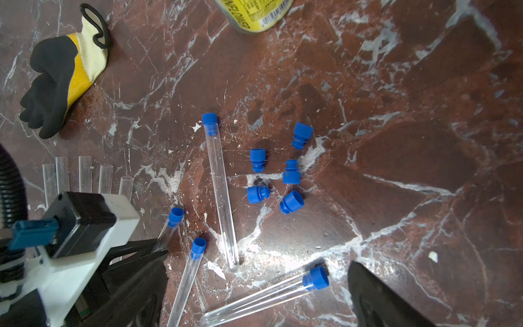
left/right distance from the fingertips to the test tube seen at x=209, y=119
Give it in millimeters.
Left by 50 millimeters

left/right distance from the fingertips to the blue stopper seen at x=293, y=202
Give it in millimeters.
Right by 32 millimeters

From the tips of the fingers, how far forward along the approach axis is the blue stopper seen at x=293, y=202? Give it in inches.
About 3 inches

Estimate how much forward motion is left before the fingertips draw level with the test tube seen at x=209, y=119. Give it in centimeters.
About 13 centimeters

